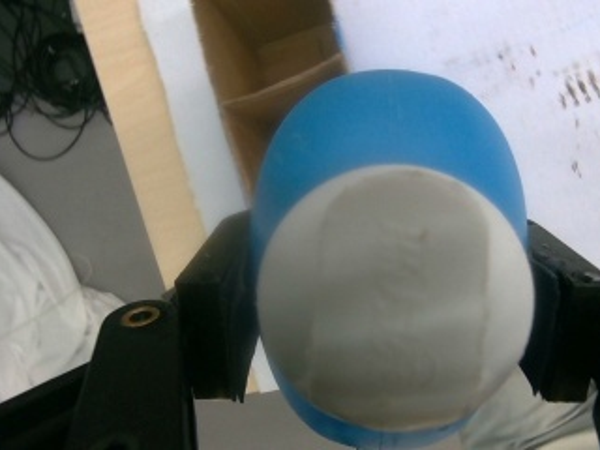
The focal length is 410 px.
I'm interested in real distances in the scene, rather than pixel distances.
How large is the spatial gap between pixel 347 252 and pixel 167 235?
1.633 ft

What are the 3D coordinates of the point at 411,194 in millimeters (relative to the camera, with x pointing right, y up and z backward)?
(18, 5, -63)

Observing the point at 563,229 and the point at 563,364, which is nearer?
the point at 563,364

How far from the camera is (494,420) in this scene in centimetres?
56.0

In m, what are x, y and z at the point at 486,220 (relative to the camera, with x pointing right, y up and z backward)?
(0.030, 0.001, -0.062)

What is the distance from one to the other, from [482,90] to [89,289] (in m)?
1.32

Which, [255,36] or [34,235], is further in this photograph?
[34,235]

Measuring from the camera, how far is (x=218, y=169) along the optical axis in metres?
0.49

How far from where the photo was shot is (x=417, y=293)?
0.06 metres

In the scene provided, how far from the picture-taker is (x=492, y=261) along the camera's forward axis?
62 mm

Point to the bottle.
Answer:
(389, 141)

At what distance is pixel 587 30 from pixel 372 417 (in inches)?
18.64

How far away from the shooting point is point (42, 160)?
1358 mm

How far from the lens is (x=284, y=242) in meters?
0.07

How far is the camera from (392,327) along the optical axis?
0.211 feet

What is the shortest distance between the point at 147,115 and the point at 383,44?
29.7cm

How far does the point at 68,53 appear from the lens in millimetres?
1268
